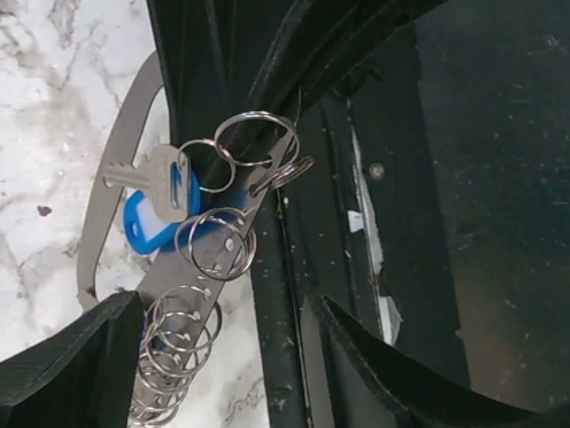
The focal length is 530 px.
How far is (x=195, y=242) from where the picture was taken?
165mm

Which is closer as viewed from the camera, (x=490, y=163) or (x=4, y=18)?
(x=4, y=18)

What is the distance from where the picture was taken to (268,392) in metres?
0.375

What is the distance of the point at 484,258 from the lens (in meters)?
0.420

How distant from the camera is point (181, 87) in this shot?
0.164 metres

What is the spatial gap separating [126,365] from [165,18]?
0.102 m

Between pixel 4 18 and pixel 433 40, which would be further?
pixel 433 40

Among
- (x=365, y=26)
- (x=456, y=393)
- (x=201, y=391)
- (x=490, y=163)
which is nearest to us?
(x=456, y=393)

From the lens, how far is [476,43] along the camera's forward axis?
1.465 feet

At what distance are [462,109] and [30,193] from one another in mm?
336

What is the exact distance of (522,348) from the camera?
41.5 centimetres

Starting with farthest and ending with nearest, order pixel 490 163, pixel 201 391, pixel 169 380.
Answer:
pixel 490 163 > pixel 201 391 > pixel 169 380

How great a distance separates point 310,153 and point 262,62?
0.263 metres

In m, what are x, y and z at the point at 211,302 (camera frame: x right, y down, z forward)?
(-0.024, 0.029, 0.169)

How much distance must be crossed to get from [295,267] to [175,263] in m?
0.228

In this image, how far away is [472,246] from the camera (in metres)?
0.419

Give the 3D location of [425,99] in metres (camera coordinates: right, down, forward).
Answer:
(0.110, -0.090, 0.429)

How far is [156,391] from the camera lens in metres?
0.181

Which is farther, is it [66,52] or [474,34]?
[474,34]

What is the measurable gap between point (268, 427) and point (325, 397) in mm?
274

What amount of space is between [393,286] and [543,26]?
0.258m

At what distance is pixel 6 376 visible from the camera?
8.3 centimetres

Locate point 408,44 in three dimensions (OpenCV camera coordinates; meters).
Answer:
(0.097, -0.134, 0.433)
